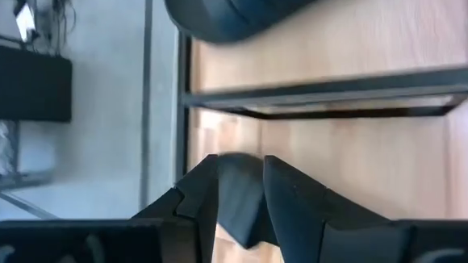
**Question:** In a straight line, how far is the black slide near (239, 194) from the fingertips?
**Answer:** ~10.2 in

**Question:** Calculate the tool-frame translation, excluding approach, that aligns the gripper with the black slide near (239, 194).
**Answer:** right 0.7 in, down 6.3 in

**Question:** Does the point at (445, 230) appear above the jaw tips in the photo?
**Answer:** no

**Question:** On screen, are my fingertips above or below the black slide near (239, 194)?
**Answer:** above

